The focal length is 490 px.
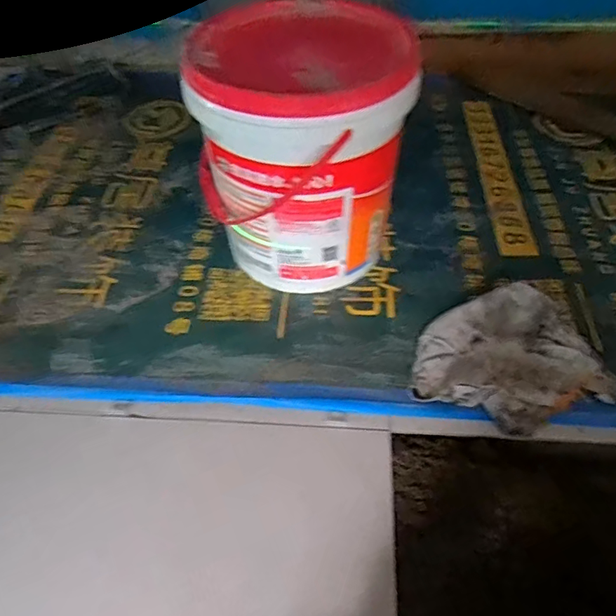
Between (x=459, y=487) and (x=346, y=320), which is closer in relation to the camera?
(x=459, y=487)

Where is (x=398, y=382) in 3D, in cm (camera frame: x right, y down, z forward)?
(13.1, 10.7, 69.6)

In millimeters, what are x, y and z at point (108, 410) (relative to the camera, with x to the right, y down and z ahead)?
(-284, 145, 687)

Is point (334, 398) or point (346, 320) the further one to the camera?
point (346, 320)

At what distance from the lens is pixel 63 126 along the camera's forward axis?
1173mm

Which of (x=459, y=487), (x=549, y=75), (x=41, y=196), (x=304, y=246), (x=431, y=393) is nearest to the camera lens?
(x=459, y=487)

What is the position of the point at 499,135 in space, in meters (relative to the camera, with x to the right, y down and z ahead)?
(0.432, -0.386, 1.108)

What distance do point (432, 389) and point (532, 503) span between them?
19.0cm

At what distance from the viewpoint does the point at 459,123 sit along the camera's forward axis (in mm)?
1247

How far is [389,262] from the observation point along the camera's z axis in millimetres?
869

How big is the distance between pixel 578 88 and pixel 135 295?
4.012 feet

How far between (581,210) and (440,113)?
0.49 m

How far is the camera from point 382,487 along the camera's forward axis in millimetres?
608

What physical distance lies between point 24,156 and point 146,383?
2.347 ft

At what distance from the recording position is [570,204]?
0.94 m

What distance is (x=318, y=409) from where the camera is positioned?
679 mm

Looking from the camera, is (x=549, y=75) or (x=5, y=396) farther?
(x=549, y=75)

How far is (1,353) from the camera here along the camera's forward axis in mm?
762

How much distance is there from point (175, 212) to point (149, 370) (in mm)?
364

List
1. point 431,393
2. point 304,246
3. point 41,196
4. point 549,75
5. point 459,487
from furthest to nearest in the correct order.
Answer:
point 549,75, point 41,196, point 304,246, point 431,393, point 459,487

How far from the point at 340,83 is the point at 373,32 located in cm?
8.0

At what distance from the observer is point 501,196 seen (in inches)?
38.51

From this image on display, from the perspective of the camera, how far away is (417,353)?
0.73 meters
